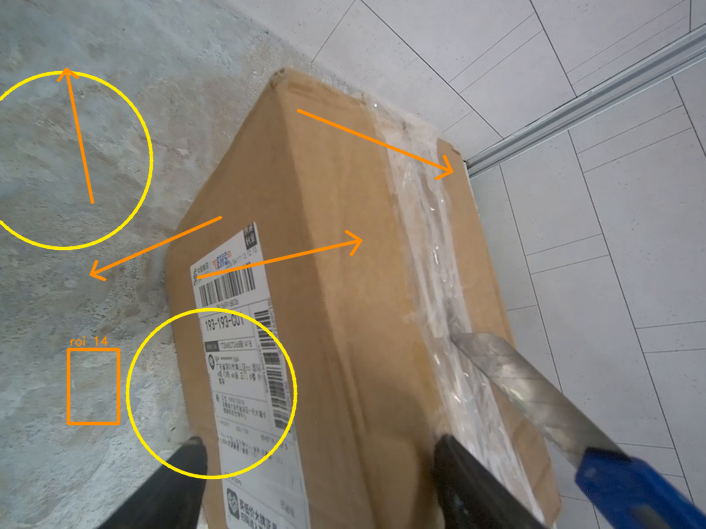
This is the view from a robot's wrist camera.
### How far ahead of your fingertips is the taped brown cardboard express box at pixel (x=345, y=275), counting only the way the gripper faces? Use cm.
1.8

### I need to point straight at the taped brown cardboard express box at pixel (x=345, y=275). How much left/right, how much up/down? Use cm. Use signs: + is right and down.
[+0.9, -5.0]

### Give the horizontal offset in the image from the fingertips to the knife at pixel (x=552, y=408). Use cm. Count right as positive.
+8.3

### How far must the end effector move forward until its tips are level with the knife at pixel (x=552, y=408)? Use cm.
1.1

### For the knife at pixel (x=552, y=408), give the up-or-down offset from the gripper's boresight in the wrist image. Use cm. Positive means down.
-0.5

